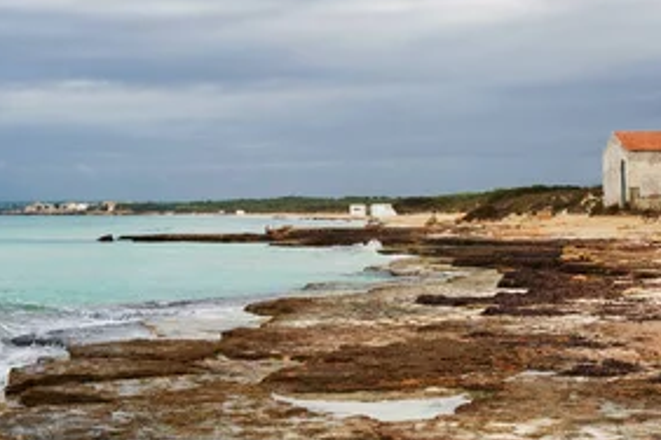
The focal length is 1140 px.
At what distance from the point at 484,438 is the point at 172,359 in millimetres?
7301

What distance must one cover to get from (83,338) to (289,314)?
14.1ft

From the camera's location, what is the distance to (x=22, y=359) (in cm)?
2000

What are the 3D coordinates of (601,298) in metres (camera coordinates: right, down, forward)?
(5.93, 1.73, 25.29)

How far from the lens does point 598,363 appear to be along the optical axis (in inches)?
565

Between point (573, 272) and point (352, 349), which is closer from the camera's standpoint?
point (352, 349)

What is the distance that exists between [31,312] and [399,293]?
10.3 meters

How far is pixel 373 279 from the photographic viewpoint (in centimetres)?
4076

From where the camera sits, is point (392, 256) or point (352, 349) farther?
point (392, 256)

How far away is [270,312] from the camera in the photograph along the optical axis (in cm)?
2507

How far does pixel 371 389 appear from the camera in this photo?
1300cm

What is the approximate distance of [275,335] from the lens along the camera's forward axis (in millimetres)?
18829

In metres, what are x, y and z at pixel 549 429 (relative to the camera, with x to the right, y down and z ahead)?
(1.88, 1.80, 9.86)

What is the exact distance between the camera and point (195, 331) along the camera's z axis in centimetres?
2269

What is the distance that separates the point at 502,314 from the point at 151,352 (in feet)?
26.5

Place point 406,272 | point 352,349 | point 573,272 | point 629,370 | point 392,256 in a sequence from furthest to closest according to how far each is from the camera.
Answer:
point 392,256, point 406,272, point 573,272, point 352,349, point 629,370

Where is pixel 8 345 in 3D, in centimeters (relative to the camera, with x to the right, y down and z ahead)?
(-643, 250, 2242)

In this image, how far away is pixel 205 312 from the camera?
2877 centimetres

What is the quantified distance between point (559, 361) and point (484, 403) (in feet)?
11.5

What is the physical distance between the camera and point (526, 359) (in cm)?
1501

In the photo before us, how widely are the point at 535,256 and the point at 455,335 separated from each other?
29.2 metres

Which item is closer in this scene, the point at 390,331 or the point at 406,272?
the point at 390,331

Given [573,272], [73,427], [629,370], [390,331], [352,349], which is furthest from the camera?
[573,272]
